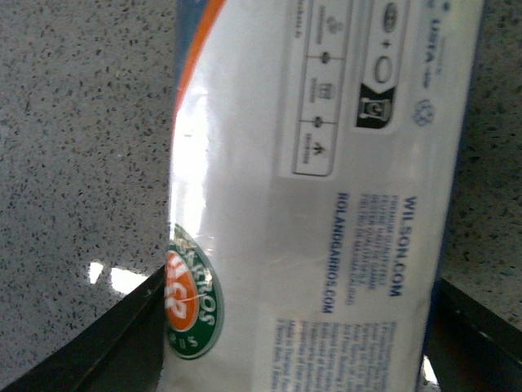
### How far should you strafe to line up with the round logo? Reply in plain English.
The sideways correction needed to align the end effector with the round logo is 23 mm left.

### what depth is the round logo at
Reply in plain English.
In camera coordinates, the round logo has a depth of 73 mm.

